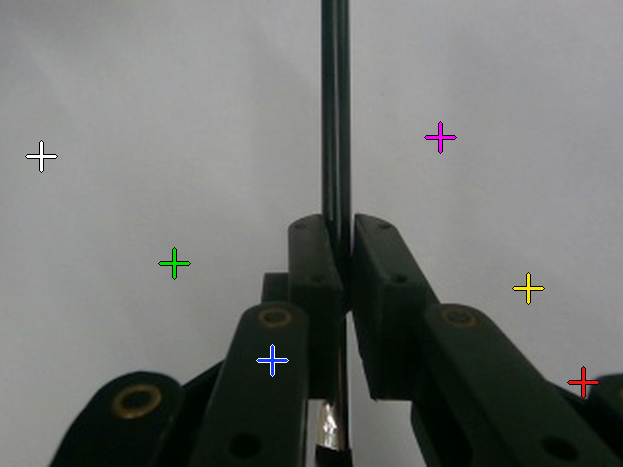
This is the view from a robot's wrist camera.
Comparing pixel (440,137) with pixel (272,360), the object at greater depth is pixel (440,137).
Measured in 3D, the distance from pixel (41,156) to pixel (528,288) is 218 mm.
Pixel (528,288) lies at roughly 153 mm from the camera.
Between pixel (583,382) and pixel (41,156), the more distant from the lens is pixel (41,156).
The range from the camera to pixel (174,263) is 177 mm.
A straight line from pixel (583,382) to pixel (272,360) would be 132 mm long.
